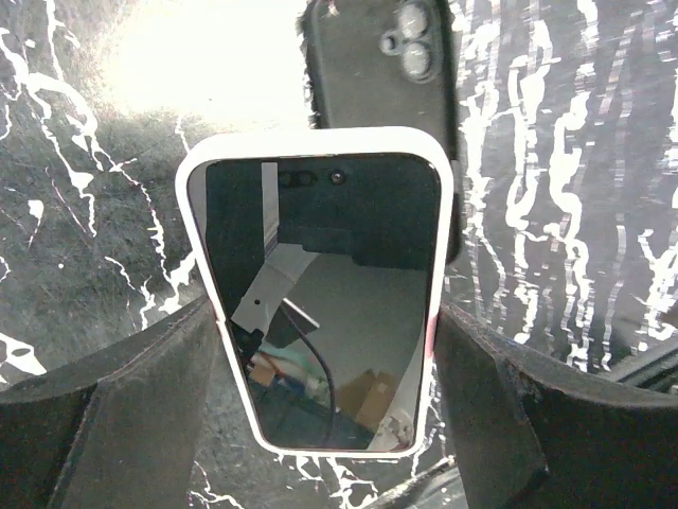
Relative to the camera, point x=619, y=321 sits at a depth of 35 cm.
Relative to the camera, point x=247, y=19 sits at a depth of 18 cm.
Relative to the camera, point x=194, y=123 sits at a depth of 18 cm.
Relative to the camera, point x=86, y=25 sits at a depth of 16 cm.
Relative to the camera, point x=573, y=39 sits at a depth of 25 cm.
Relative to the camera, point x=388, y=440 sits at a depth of 17 cm.
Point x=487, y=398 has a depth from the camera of 9 cm.
